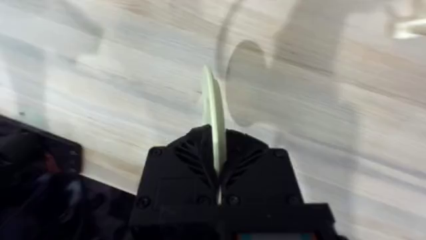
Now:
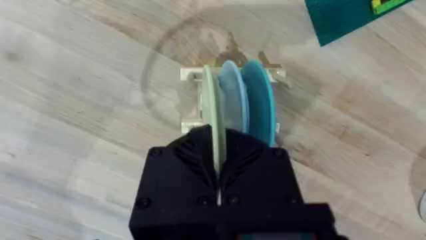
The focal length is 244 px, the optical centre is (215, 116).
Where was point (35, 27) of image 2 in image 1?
out of view
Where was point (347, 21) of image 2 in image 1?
out of view
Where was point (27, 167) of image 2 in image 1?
hidden
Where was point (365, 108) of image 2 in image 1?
out of view
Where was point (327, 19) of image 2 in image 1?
out of view
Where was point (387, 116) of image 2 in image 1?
out of view
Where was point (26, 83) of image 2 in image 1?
[215, 13]
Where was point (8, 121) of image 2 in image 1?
[200, 59]
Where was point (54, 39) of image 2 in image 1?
out of view
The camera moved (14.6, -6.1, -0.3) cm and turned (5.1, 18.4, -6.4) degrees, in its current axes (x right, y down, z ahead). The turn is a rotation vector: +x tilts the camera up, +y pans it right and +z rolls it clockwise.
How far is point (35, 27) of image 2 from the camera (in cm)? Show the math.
Match in image 1: out of view, so can't triangulate
Estimated depth ≈ 27.3 cm
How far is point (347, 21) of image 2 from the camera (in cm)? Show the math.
Match in image 1: out of view, so can't triangulate
Estimated depth ≈ 28.7 cm
